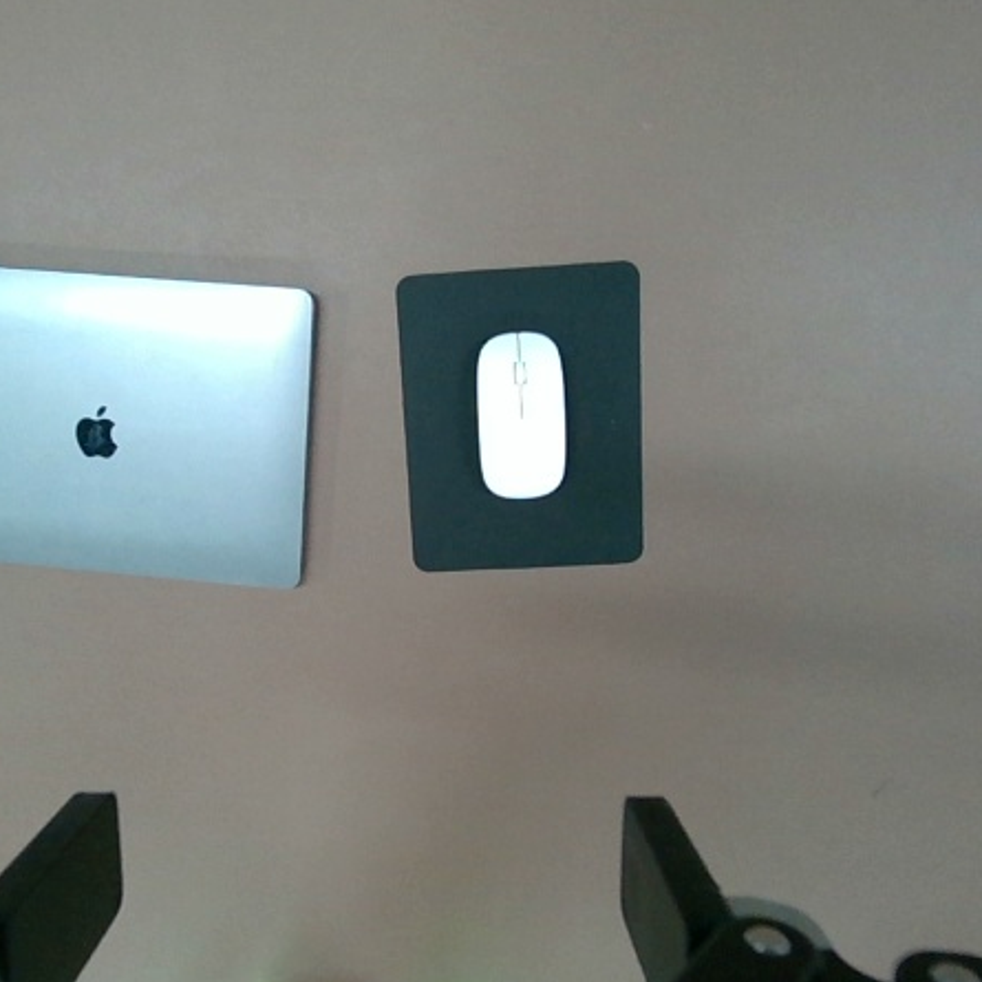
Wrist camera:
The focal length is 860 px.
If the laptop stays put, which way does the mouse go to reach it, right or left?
left
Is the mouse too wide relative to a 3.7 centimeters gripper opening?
yes
